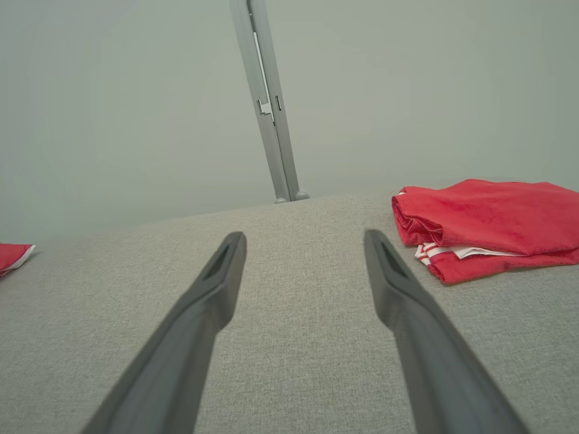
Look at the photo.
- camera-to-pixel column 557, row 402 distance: 179 mm
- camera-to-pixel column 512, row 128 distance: 709 mm
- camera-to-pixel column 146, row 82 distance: 684 mm
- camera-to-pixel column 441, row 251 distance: 286 mm
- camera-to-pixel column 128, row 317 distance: 308 mm
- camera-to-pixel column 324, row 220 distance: 415 mm
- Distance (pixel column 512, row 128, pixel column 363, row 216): 587 mm
